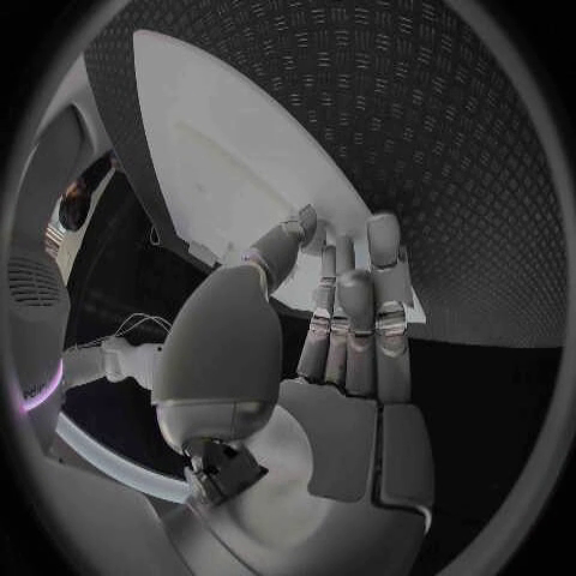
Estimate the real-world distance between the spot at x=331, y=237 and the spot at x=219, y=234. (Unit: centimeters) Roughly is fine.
My estimate is 18 centimetres.
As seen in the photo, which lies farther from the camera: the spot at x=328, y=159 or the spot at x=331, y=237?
the spot at x=331, y=237
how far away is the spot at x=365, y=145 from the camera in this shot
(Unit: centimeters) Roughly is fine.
It's roughly 7 centimetres from the lens.
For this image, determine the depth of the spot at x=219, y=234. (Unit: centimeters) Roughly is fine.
Maybe 23 centimetres.
